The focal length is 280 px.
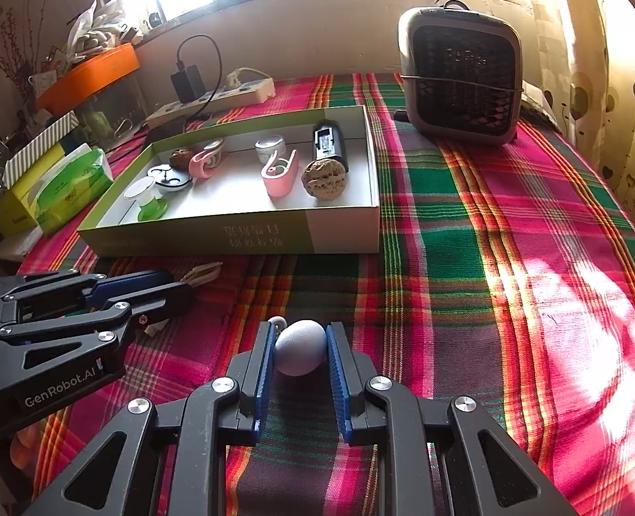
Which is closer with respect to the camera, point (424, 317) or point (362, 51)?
point (424, 317)

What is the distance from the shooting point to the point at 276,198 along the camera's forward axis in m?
0.207

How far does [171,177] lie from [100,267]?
108 millimetres

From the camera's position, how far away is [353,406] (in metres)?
0.071

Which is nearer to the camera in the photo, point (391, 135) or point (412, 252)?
point (412, 252)

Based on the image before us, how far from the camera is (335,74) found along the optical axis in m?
0.480

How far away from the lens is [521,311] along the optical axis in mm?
121

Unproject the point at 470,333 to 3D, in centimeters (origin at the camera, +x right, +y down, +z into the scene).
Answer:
(7.6, 3.7, 12.0)

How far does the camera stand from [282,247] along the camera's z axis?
0.164 metres

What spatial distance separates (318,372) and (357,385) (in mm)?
47

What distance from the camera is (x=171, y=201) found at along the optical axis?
0.233 m

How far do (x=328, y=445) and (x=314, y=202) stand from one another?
15.4cm

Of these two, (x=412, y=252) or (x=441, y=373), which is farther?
(x=412, y=252)

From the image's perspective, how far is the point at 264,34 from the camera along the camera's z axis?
42.6 cm

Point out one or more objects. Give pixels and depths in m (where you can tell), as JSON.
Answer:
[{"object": "box", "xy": [345, 232], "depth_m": 0.149}, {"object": "cable", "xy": [204, 270]}]

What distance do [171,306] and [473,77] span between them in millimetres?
287

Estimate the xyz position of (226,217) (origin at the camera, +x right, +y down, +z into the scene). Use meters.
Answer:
(-0.050, -0.022, 0.148)

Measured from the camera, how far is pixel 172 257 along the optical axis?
0.603 ft
